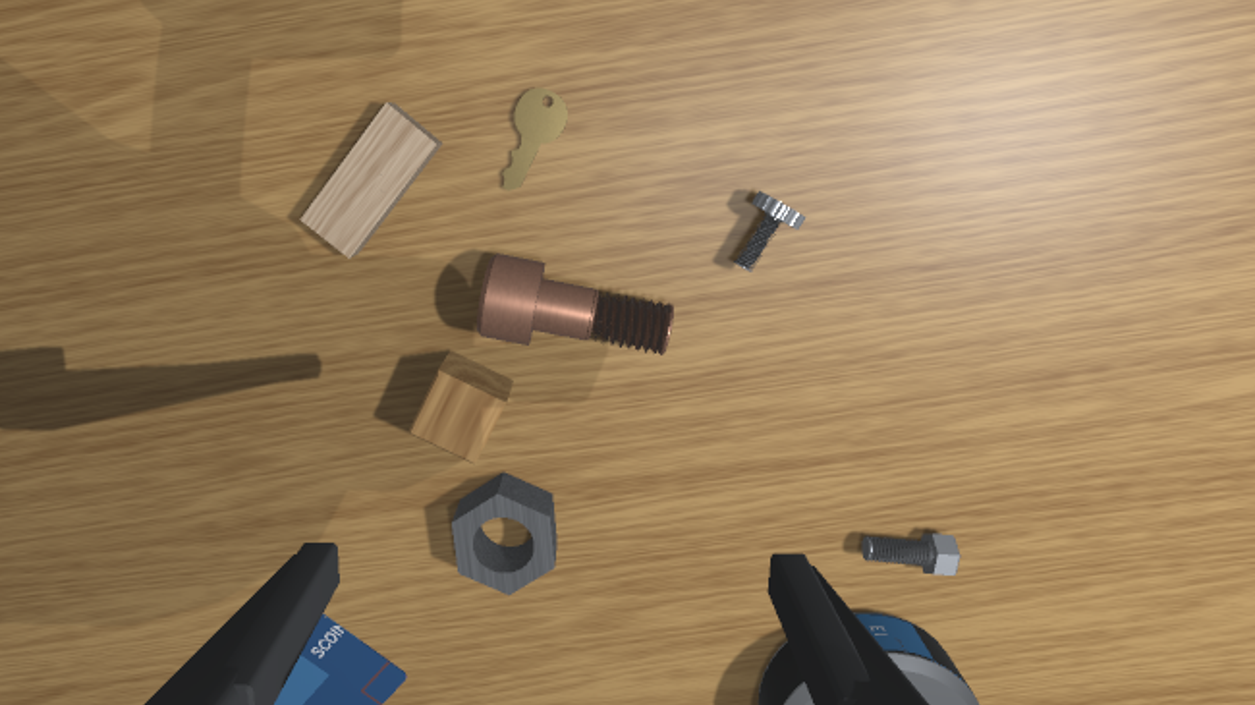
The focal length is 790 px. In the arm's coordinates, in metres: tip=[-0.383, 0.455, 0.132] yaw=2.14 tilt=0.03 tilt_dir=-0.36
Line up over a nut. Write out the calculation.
Nut: at (493, 555)
Going straight down, the gripper lands at: (577, 330)
Gap right in the image ~ -0.033 m
Gap up in the image ~ -0.100 m
Image right, in the arm's axes = (cos(yaw), sin(yaw)) = (cos(2.14), sin(2.14)) = (-0.539, 0.842)
Image up, in the arm's axes = (-sin(yaw), cos(yaw)) = (-0.842, -0.539)
Move = gap right * image right + gap up * image up = -0.033 * (-0.539, 0.842) + (-0.100) * (-0.842, -0.539) = (0.102, 0.026) m
Target = tip + move = (-0.383, 0.455) + (0.102, 0.026) = (-0.281, 0.481) m
Length of the move = sqrt(0.102**2 + 0.026**2) = 0.105 m
Already lined up (within 0.02 m)? 0.105 >= 0.02, so no
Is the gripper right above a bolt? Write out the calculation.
Bolt: at (564, 310)
Going straight down, the gripper lands at: (577, 330)
Gap right in the image ~ -0.005 m
Gap up in the image ~ 0.008 m
Image right, in the arm's axes = (cos(yaw), sin(yaw)) = (cos(2.14), sin(2.14)) = (-0.539, 0.842)
Image up, in the arm's axes = (-sin(yaw), cos(yaw)) = (-0.842, -0.539)
Move = gap right * image right + gap up * image up = -0.005 * (-0.539, 0.842) + 0.008 * (-0.842, -0.539) = (-0.004, -0.009) m
Target = tip + move = (-0.383, 0.455) + (-0.004, -0.009) = (-0.387, 0.446) m
Length of the move = sqrt((-0.004)**2 + (-0.009)**2) = 0.010 m
Lined up (within 0.02 m)? 0.010 < 0.02, so yes
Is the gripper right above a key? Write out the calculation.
Key: at (533, 132)
Going straight down, the gripper lands at: (577, 330)
Gap right in the image ~ -0.018 m
Gap up in the image ~ 0.068 m
Image right, in the arm's axes = (cos(yaw), sin(yaw)) = (cos(2.14), sin(2.14)) = (-0.539, 0.842)
Image up, in the arm's axes = (-sin(yaw), cos(yaw)) = (-0.842, -0.539)
Move = gap right * image right + gap up * image up = -0.018 * (-0.539, 0.842) + 0.068 * (-0.842, -0.539) = (-0.048, -0.052) m
Target = tip + move = (-0.383, 0.455) + (-0.048, -0.052) = (-0.431, 0.403) m
Length of the move = sqrt((-0.048)**2 + (-0.052)**2) = 0.071 m
Lined up (within 0.02 m)? 0.071 >= 0.02, so no
